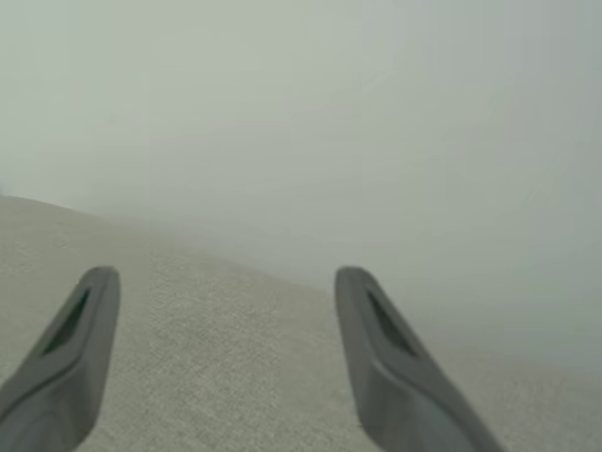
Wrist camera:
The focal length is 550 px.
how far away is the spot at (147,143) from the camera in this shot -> 67.1 cm
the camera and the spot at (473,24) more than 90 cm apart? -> no
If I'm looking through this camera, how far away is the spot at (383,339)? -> 9.0 cm
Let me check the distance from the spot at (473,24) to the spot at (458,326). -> 27.7 cm
